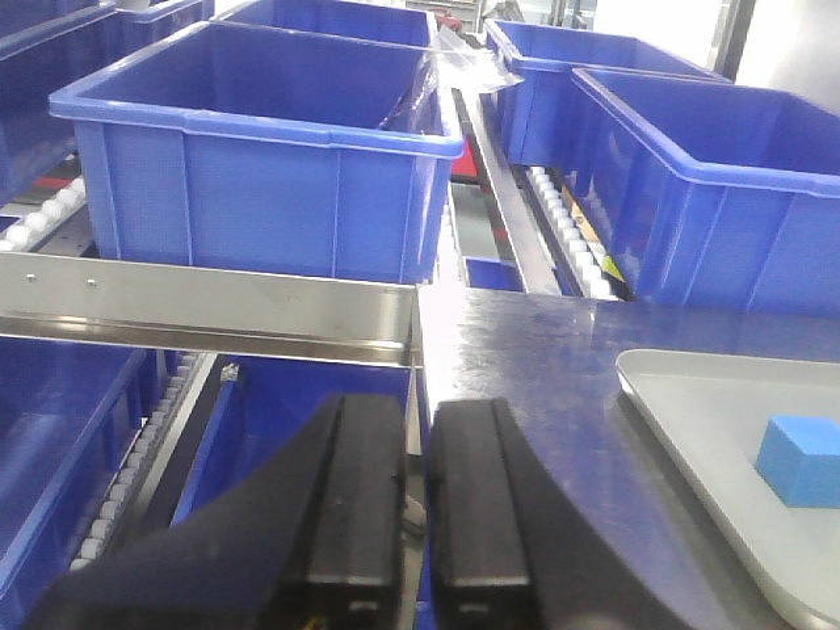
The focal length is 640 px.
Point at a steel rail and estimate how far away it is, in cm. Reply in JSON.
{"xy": [211, 309], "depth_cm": 63.8}
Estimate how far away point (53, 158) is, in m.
0.85
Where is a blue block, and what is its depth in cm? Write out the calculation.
Pixel: (801, 460)
Edge pixels: (798, 416), (798, 507)
Size in pixels = 507 − 416 = 91 px
Physical size ≈ 4.8 cm
Distance from the camera = focal length × physical size ÷ size in pixels = 640 × 4.8 ÷ 91 = 33.8 cm
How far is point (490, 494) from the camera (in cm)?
8.7
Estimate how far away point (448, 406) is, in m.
0.11
